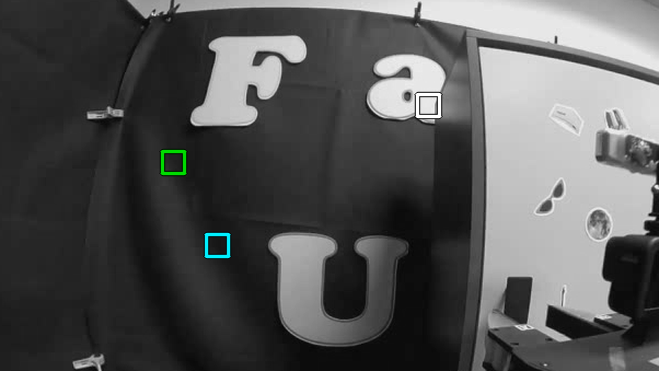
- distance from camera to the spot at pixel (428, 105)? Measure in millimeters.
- roughly 893 mm
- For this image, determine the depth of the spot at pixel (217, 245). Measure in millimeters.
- roughly 821 mm
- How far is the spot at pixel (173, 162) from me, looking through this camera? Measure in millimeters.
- roughly 842 mm
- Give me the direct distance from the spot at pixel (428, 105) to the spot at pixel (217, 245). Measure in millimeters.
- roughly 682 mm
